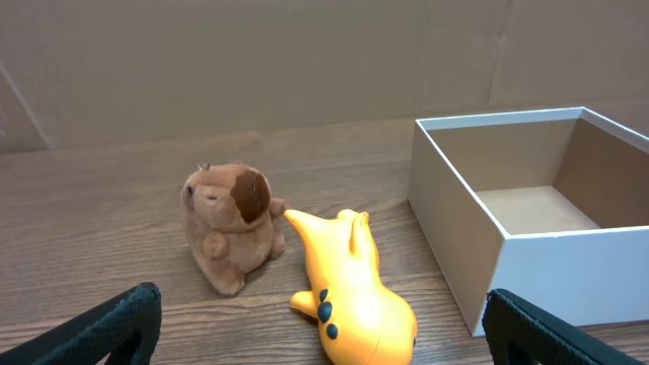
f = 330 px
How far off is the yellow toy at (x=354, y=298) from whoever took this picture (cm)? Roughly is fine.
21 centimeters, roughly.
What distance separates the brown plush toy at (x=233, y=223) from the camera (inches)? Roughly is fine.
The camera is 10 inches from the brown plush toy at (x=233, y=223).
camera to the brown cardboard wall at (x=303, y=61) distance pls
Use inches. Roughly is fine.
21 inches or so.
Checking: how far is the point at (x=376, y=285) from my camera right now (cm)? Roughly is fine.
Roughly 22 centimeters.
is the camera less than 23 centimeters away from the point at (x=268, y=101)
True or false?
False.
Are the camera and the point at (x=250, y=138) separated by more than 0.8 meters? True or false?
False.
